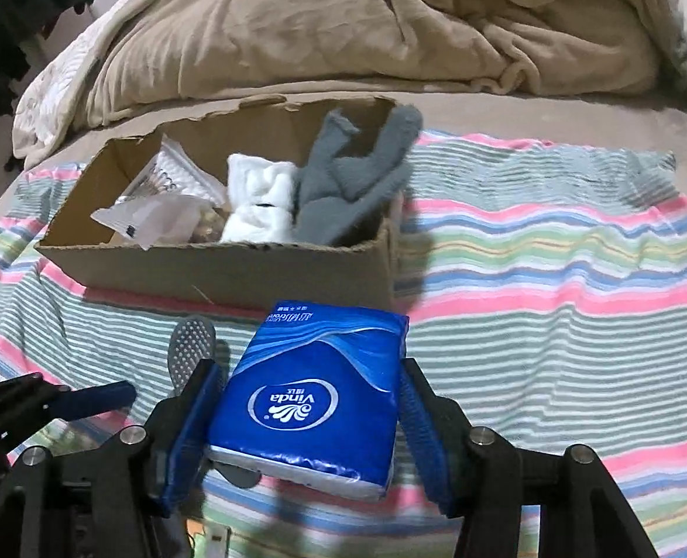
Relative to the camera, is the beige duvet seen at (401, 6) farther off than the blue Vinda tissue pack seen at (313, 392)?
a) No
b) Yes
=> b)
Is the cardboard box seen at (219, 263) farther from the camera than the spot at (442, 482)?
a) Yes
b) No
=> a)
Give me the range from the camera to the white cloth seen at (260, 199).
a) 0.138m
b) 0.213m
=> b)
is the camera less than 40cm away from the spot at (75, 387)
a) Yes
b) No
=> a)
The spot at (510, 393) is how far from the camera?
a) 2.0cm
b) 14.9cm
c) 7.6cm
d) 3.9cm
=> b)
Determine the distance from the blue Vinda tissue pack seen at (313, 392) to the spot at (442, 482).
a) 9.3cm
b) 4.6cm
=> b)
